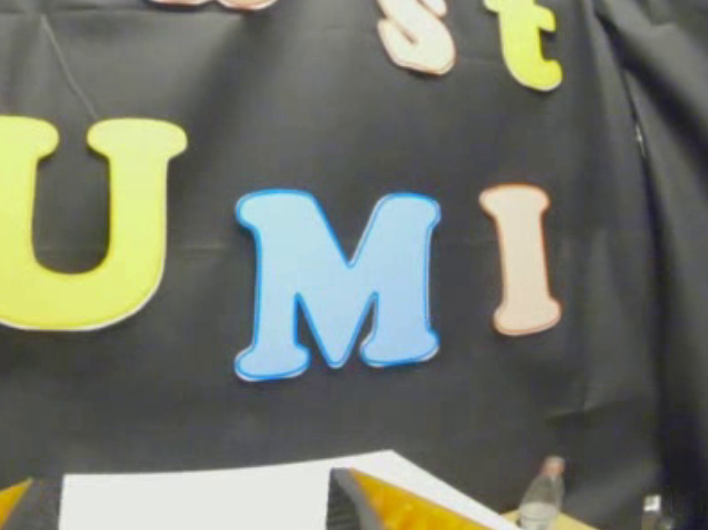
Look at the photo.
**Checking: how far is point (172, 443) from my camera right now, in mm?**
Estimated at 755 mm.

**How far does the camera sit from point (445, 237), in mm?**
Looks like 1012 mm.

**whats closer to the camera point (212, 9) or point (646, 170)**
It looks like point (212, 9) is nearer.

**Let me know the depth of point (466, 52). (Unit: mm)**
It's 1083 mm away.

**Depth estimate for point (156, 163), please. (Unit: mm)**
Its depth is about 764 mm.

**I'd like the distance from the camera to point (500, 42). (Unit: mm)**
Roughly 1137 mm from the viewpoint.

**how far apart point (466, 52) and point (172, 443)
(Unit: mm)**
roughly 971 mm

